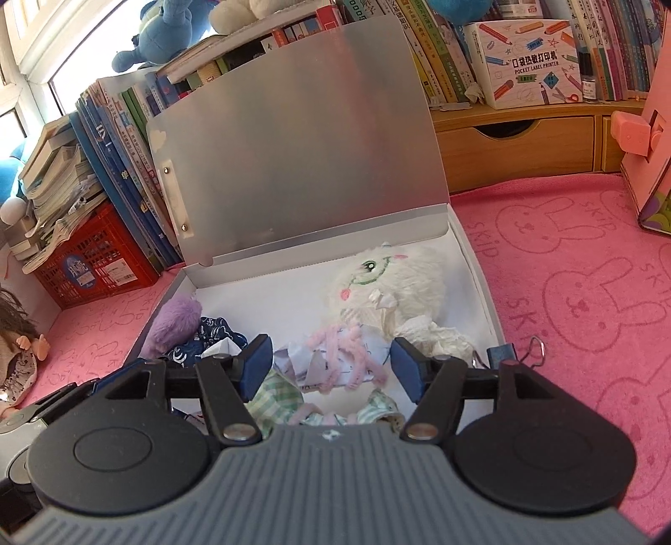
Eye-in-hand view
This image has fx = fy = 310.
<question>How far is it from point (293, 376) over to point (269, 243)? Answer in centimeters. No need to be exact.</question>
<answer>Looks like 19 centimeters.</answer>
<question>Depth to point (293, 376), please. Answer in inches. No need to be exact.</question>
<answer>That's 5 inches.</answer>
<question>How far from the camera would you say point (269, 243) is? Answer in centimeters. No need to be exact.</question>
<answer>It's roughly 31 centimeters from the lens.</answer>
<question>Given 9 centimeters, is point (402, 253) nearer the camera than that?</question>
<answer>No</answer>
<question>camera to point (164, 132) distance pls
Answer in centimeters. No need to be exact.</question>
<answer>Estimated at 31 centimeters.</answer>
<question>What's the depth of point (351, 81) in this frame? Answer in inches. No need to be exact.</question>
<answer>Roughly 10 inches from the viewpoint.</answer>
